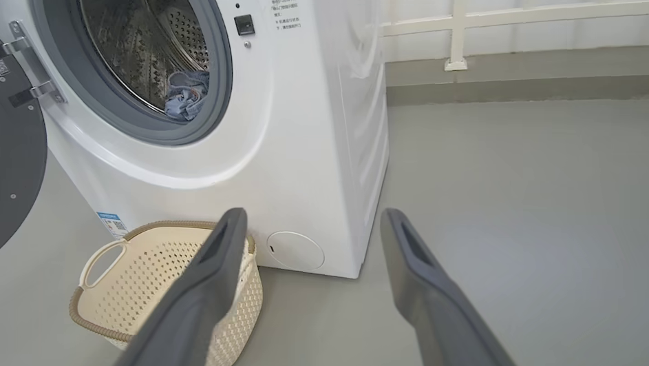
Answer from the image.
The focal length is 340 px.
(1) Tell me the distance from the camera to the point at (513,120). Report lengths in m. Roughly is fine.
Solution: ~0.92 meters
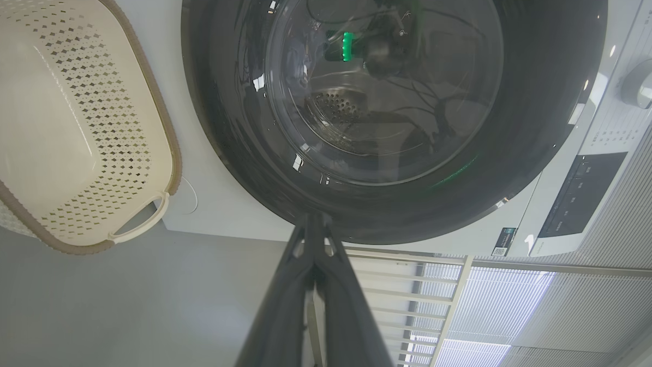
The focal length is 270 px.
(2) Tell me the distance from the camera to the point at (51,38). Report lengths in m. Roughly is fine.
Solution: ~0.29 meters
